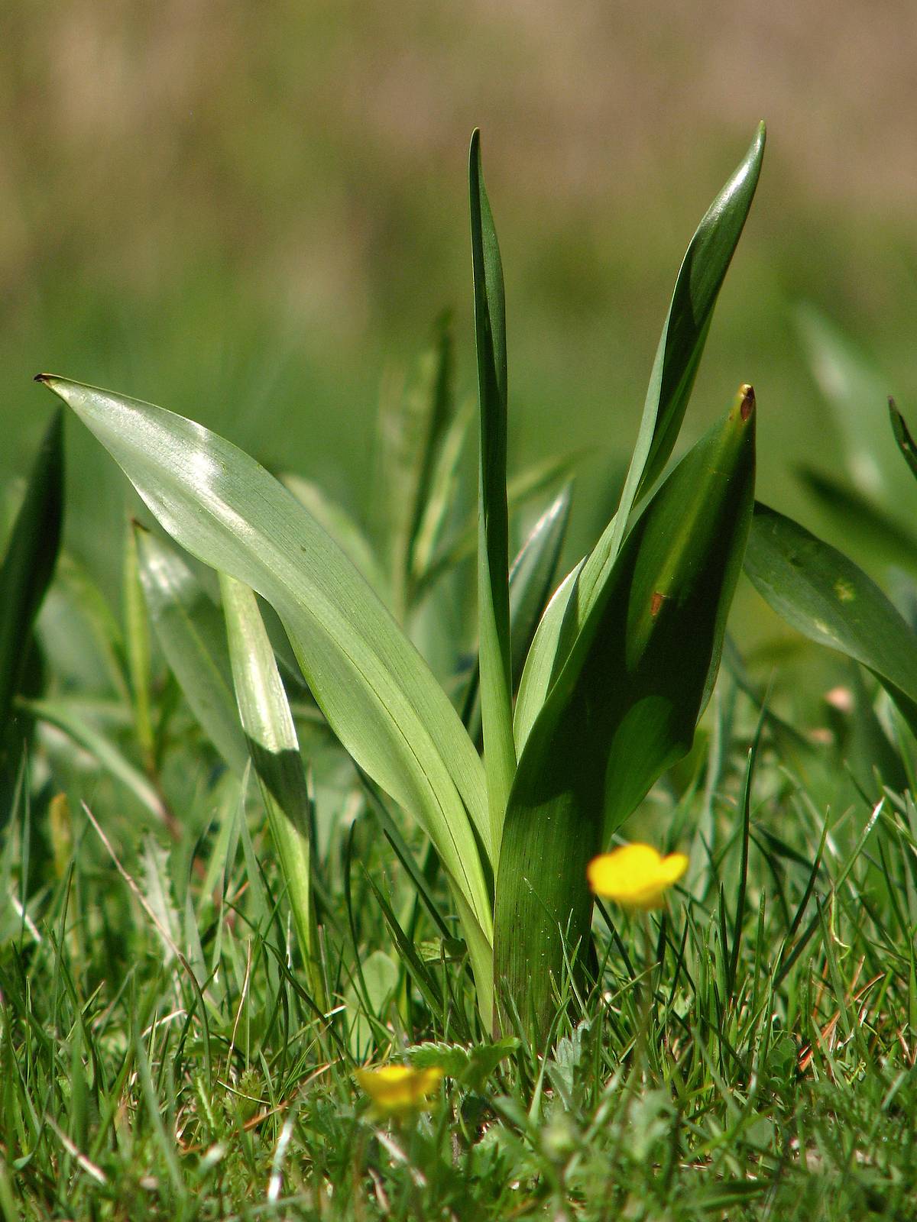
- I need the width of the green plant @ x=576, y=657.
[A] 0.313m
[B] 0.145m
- [B]
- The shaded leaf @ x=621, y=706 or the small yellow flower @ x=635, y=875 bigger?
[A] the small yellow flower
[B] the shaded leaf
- [B]
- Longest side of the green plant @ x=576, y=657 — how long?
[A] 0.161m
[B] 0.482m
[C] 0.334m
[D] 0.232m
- [D]
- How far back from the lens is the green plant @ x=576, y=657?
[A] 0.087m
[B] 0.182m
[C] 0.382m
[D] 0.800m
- [C]
